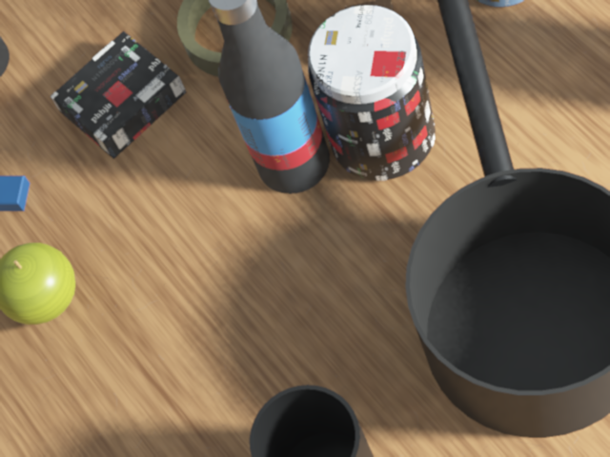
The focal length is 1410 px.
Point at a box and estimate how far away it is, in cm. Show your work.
Position in the image: (118, 94)
Edge pixels: (80, 129), (156, 59)
Size in pixels = √((156 − 80)² + (129 − 59)²) = 103 px
Real size ≈ 8.7 cm
Depth = focal length × real size / size in pixels = 1410 × 8.7 / 103 = 119.1 cm
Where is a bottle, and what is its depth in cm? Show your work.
Position in the image: (270, 99)
Edge pixels: (229, 105), (305, 79)
Size in pixels = √((305 − 229)² + (105 − 79)²) = 80 px
Real size ≈ 5.8 cm
Depth = focal length × real size / size in pixels = 1410 × 5.8 / 80 = 102.2 cm
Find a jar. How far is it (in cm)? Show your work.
Position in the image: (372, 92)
Edge pixels: (320, 109), (425, 76)
Size in pixels = √((425 − 320)² + (109 − 76)²) = 110 px
Real size ≈ 8.2 cm
Depth = focal length × real size / size in pixels = 1410 × 8.2 / 110 = 105.1 cm
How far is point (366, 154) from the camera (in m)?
1.077
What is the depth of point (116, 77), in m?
1.177
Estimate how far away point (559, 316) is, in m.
1.036
